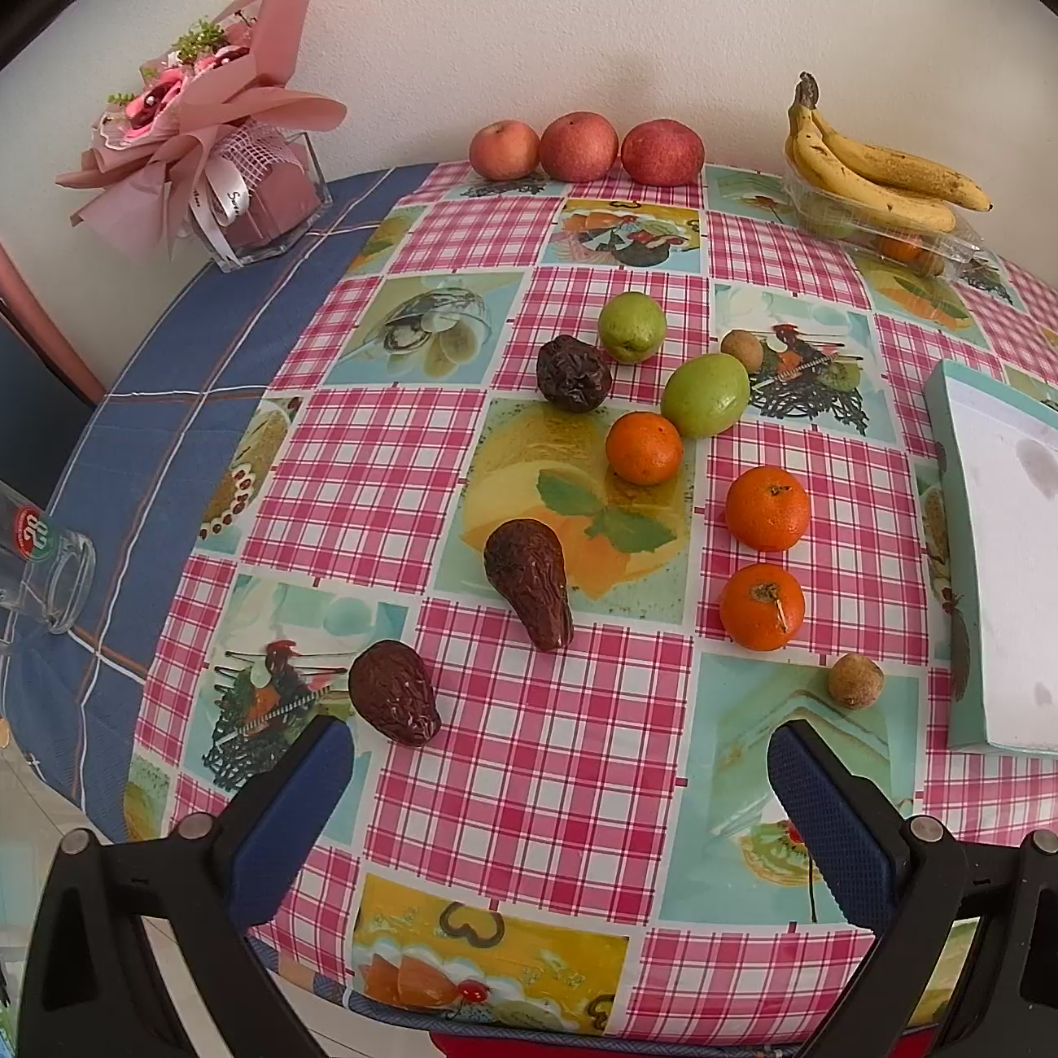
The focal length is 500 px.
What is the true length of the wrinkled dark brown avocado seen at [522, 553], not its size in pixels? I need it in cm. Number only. 5.3
